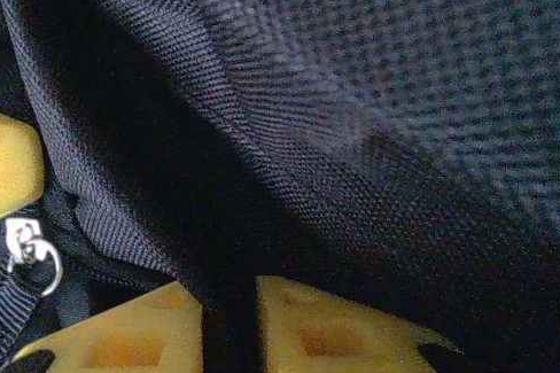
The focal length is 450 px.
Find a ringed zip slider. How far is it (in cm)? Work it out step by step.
Position in the image: (28, 247)
Opposite edges: (10, 258), (59, 255)
Size in the image = √((59 - 10)² + (258 - 255)²) = 49 px
True size ≈ 1.1 cm
Depth = focal length × true size / size in the image = 450 × 1.1 / 49 = 10.1 cm
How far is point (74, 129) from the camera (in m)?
0.082
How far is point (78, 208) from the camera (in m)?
0.090
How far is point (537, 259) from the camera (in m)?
0.052
